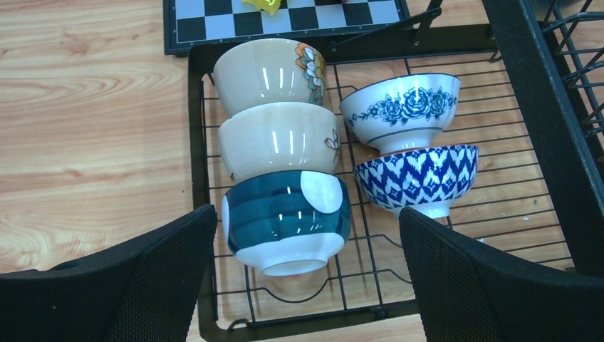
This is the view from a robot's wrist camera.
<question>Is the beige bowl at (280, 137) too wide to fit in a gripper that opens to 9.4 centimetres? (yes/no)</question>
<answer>No</answer>
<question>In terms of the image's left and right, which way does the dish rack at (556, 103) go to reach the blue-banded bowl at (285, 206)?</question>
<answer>Left</answer>
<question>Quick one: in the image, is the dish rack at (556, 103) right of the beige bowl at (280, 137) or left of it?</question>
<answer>Right</answer>
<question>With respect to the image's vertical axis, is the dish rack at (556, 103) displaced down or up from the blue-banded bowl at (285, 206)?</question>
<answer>Up</answer>
